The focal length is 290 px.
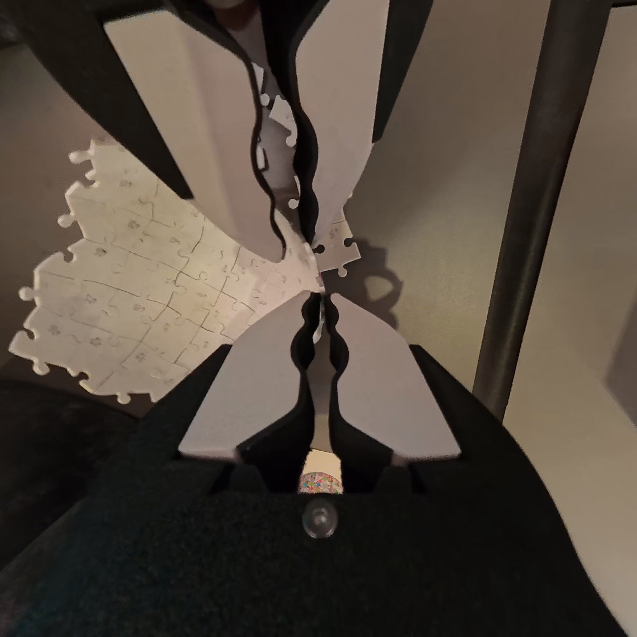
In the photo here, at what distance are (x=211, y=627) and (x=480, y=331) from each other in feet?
0.62

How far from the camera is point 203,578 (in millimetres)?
42

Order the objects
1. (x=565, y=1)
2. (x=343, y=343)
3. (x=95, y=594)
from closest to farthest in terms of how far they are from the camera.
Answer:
(x=95, y=594) → (x=343, y=343) → (x=565, y=1)

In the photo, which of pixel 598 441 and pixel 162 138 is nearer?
pixel 162 138

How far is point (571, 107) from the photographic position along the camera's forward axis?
0.14 m

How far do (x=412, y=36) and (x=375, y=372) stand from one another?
0.09m

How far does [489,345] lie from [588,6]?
16.6cm

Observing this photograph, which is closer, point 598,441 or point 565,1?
point 565,1

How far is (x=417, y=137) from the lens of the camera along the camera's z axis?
0.15 meters

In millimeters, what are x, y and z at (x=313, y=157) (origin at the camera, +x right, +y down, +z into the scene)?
(-2, -54, 97)

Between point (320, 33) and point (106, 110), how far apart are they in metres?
0.05

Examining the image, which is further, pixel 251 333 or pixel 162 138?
pixel 251 333

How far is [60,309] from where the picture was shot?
14.0 cm

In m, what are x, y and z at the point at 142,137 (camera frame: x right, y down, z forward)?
(-0.044, -0.046, 0.074)

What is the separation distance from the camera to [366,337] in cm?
9.8

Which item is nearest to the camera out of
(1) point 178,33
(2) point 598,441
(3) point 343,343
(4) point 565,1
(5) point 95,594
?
(5) point 95,594

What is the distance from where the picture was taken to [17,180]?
8.37 inches

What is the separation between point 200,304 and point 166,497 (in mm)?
146

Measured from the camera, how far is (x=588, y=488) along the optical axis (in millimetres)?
201

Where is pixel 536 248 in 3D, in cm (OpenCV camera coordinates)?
(12.4, -3.9, 16.0)

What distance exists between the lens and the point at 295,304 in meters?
0.12

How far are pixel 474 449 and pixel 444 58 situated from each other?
0.587 feet

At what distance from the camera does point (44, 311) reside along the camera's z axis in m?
0.14
